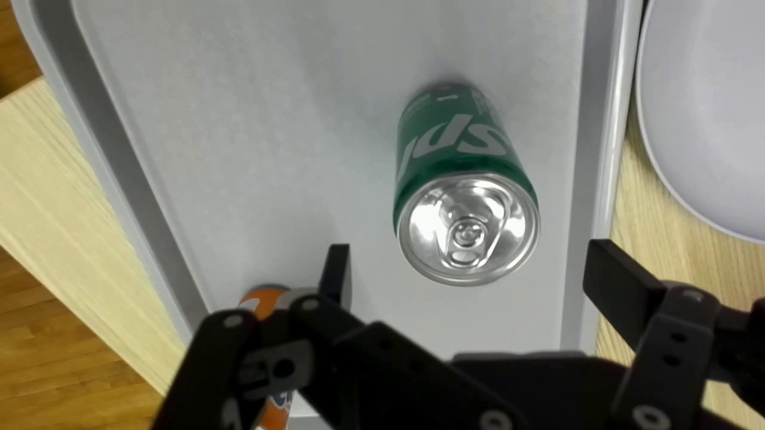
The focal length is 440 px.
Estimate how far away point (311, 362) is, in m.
0.107
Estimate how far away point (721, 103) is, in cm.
23.7
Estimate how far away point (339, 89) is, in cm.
24.4
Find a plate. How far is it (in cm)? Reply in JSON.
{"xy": [710, 119], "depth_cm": 24.1}
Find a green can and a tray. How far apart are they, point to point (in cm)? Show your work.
Green can: at (462, 172), depth ≈ 15.3 cm
Tray: at (239, 156), depth ≈ 26.7 cm
Offset in the image plane ≈ 11.8 cm
Depth offset = 26.7 - 15.3 = 11.4 cm
Straight-line distance = sqrt(offset in the image plane^2 + depth offset^2) = sqrt(11.8^2 + 11.4^2) = 16.4 cm
